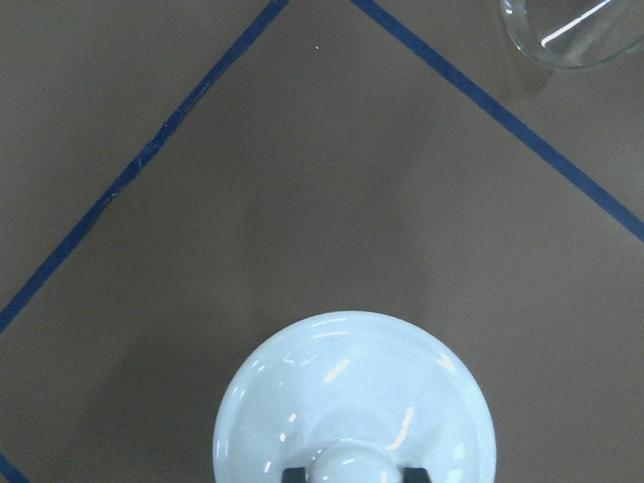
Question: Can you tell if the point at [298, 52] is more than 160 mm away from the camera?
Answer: yes

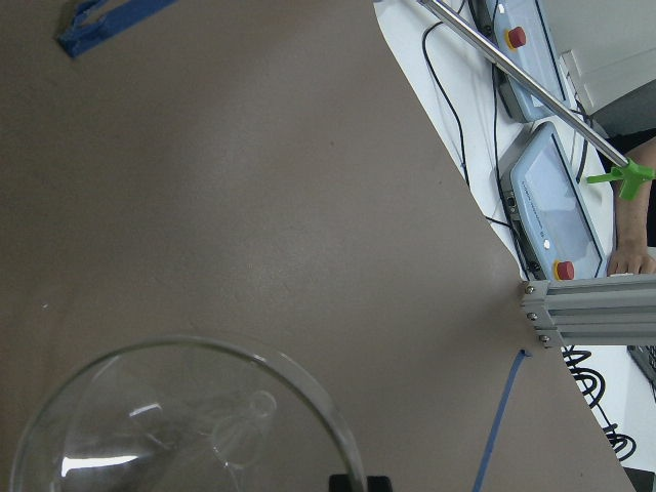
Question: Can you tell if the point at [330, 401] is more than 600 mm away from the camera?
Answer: no

